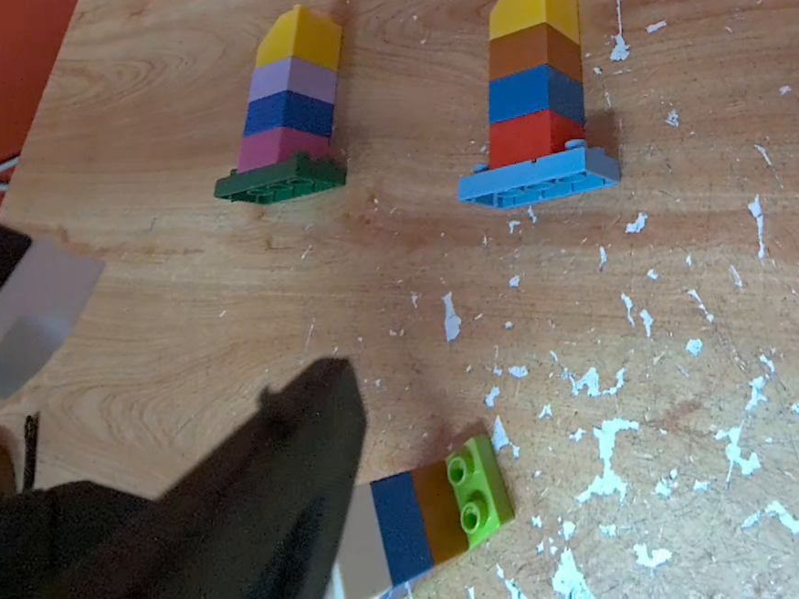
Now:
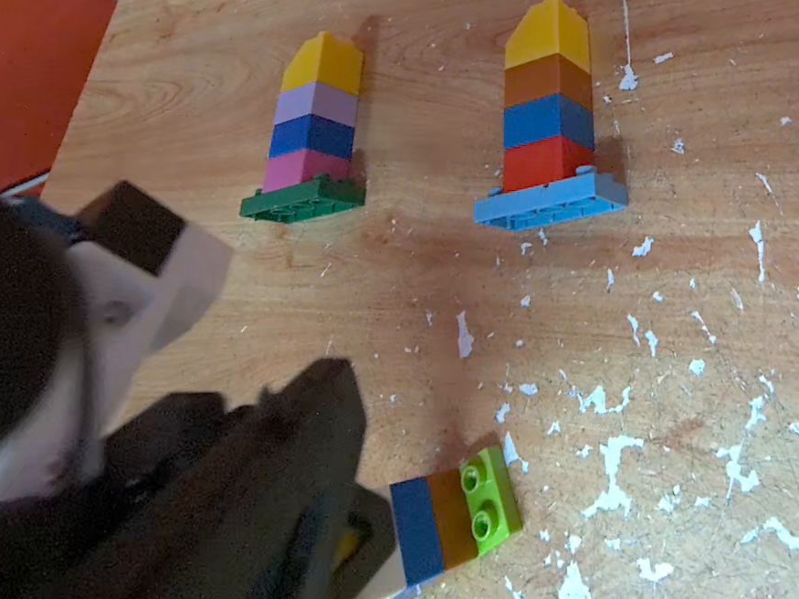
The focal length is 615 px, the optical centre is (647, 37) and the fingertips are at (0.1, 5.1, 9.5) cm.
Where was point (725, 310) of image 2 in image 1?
[723, 287]
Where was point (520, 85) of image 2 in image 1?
[505, 57]
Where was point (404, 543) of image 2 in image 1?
[389, 541]
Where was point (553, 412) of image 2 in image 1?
[545, 395]
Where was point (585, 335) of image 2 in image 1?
[577, 315]
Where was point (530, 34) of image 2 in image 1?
[516, 3]
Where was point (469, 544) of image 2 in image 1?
[459, 538]
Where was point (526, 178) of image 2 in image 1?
[513, 154]
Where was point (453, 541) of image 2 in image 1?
[441, 536]
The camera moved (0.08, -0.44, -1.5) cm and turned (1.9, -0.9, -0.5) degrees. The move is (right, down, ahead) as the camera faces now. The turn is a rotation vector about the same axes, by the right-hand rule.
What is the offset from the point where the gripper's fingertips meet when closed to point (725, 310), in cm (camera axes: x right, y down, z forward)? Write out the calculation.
Match in image 1: (723, 287)
Lens distortion: small
With the camera's turn undone = (723, 287) rotated by (-1.9, 0.9, 0.5) degrees = (732, 312)
Shift in x = 732 - 725 = 7 px, too small to triangulate
Estimated depth ~ 25.4 cm
Right of the camera ~ 3.2 cm
Down from the camera ~ 10.5 cm
From the fingertips = (right, down, depth) - fingertips = (3.2, 10.5, 25.4) - (0.1, 5.1, 9.5) = (3.1, 5.4, 15.9) cm
Between the fingers? no
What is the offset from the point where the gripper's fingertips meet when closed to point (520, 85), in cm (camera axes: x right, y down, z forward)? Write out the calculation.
Match in image 1: (505, 57)
Lens distortion: small, but non-square pixels can throw off triangulation
Estimated depth ~ 30.3 cm
Right of the camera ~ -6.3 cm
Down from the camera ~ 2.2 cm
From the fingertips = (right, down, depth) - fingertips = (-6.3, 2.2, 30.3) - (0.1, 5.1, 9.5) = (-6.4, -2.9, 20.8) cm
Between the fingers? no
